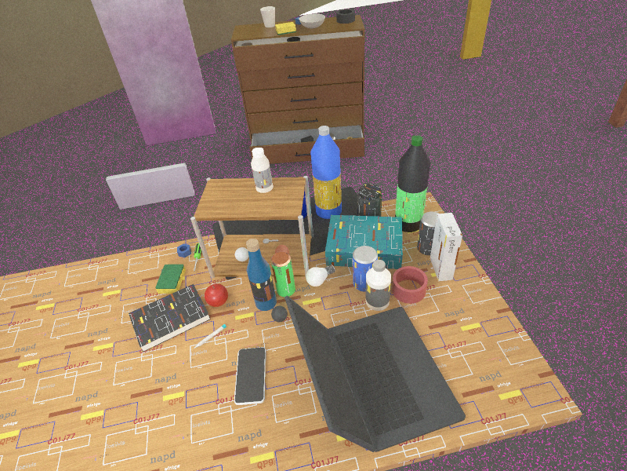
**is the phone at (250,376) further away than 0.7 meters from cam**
yes

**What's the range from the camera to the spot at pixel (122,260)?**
1.381 meters

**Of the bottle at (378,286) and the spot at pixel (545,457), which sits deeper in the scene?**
the spot at pixel (545,457)

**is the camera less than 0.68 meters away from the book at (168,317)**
no

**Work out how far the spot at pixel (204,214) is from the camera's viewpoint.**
1.151 meters

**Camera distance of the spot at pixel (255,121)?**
2.852 meters

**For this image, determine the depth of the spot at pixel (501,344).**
1.072 meters

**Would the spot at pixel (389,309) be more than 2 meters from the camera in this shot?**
no

